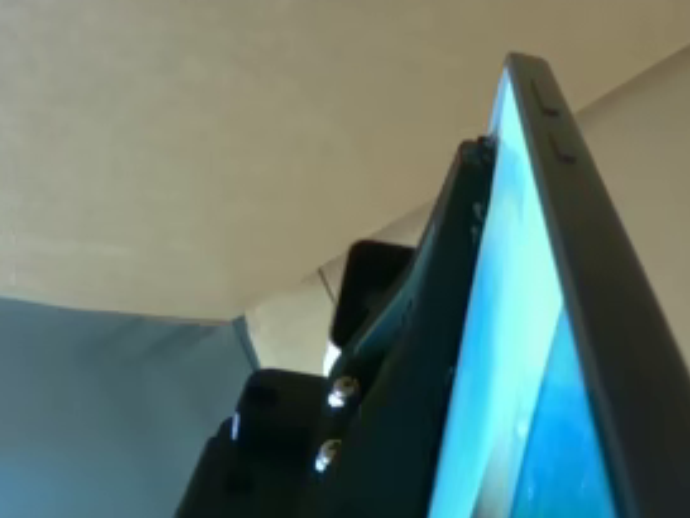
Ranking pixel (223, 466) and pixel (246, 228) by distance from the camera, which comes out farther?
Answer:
Pixel (246, 228).
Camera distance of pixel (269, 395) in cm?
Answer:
19 cm.
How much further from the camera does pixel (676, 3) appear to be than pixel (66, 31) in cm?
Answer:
25 cm.
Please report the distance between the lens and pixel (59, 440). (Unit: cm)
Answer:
214 cm.
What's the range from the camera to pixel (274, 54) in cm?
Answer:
61 cm.
